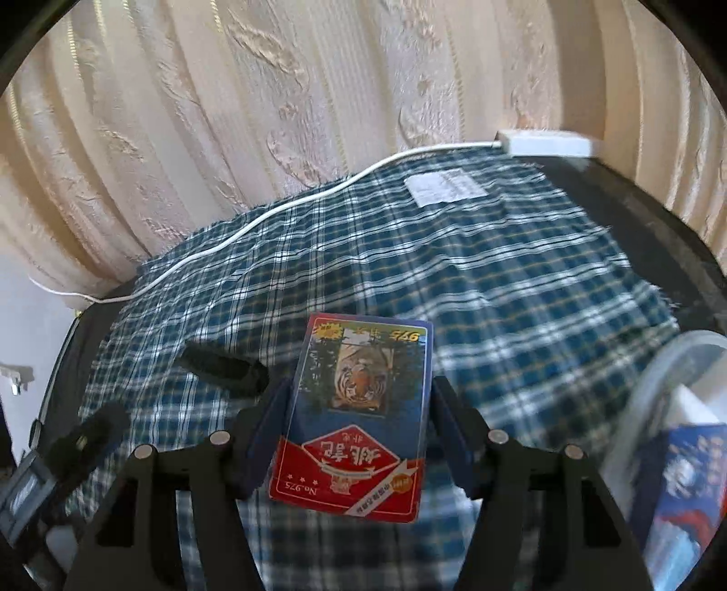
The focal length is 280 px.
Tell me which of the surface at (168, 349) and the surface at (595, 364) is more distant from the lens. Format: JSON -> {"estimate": "surface at (168, 349)"}
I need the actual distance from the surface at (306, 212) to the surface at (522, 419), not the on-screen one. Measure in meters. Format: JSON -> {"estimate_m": 0.31}
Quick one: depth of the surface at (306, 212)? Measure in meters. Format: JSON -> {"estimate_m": 0.32}
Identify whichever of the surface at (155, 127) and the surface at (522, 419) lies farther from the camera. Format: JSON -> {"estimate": "surface at (155, 127)"}
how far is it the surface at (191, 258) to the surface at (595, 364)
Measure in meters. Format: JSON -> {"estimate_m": 0.46}
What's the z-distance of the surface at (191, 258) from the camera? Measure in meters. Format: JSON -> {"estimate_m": 0.35}
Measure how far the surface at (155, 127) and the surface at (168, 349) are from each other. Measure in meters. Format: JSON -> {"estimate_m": 0.29}
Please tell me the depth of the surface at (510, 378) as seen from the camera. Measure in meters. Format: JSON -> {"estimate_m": 0.14}
